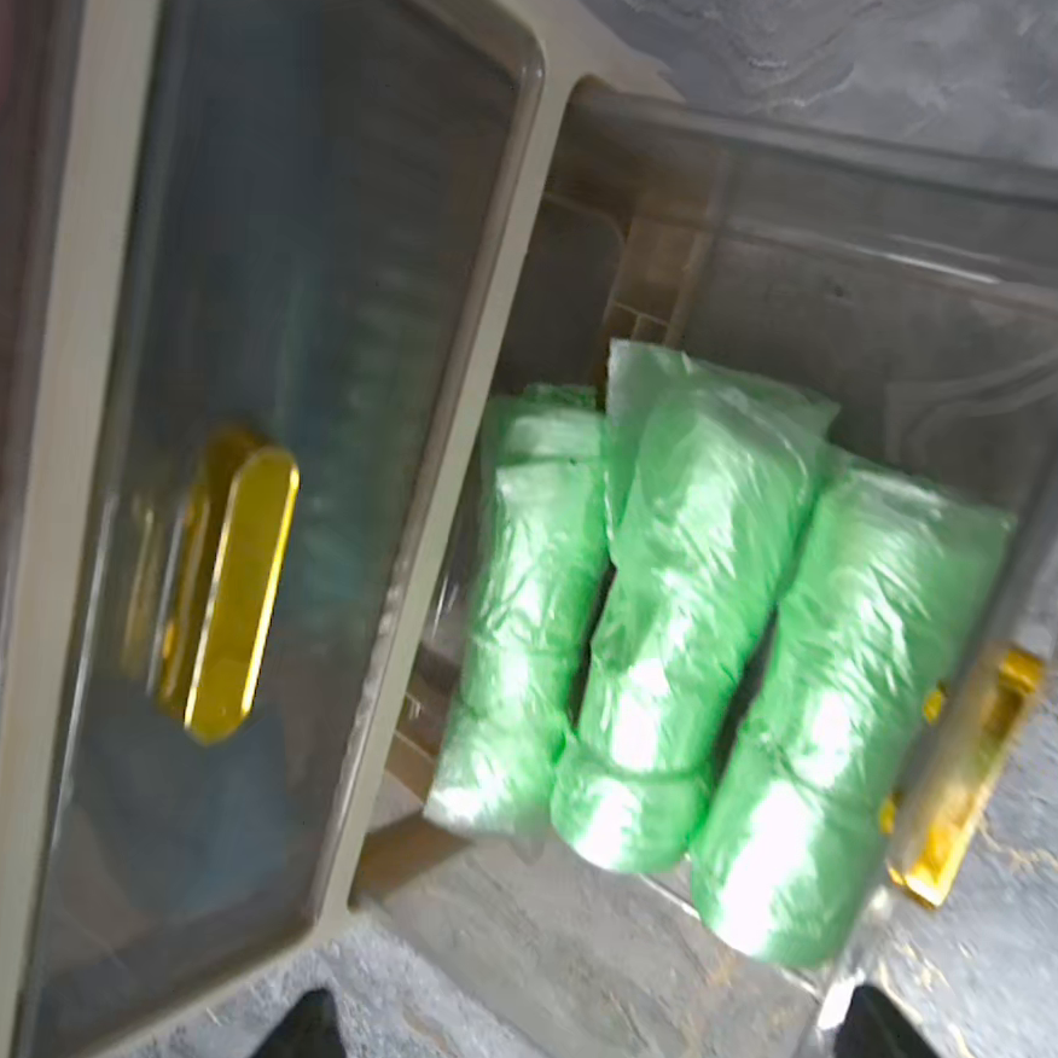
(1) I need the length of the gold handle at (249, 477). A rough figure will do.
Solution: I'd put the gold handle at (249, 477) at 2 in.
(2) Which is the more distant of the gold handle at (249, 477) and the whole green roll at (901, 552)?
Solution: the whole green roll
